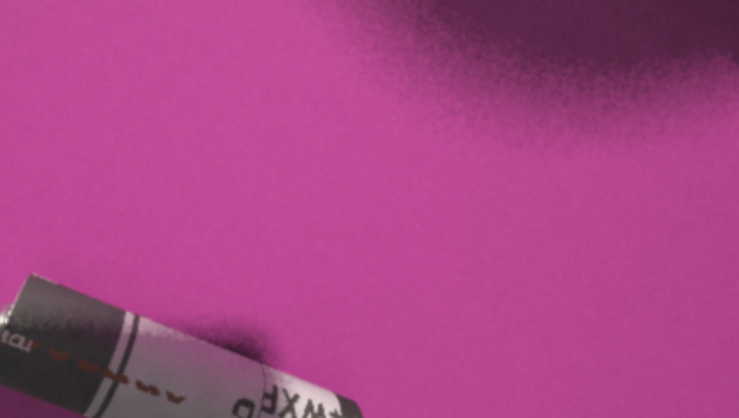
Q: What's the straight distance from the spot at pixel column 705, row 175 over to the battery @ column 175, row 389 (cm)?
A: 7.0 centimetres.
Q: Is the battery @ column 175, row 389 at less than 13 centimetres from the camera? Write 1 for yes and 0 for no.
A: 1
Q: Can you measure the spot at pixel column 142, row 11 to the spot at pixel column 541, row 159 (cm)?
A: 5.0 centimetres.
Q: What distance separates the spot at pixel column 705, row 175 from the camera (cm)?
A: 8.6 centimetres.
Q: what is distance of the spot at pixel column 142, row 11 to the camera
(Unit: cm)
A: 6.2 centimetres.
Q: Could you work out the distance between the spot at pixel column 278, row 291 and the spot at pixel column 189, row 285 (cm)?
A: 1.2 centimetres.
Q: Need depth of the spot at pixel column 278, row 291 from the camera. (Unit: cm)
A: 8.5 centimetres.
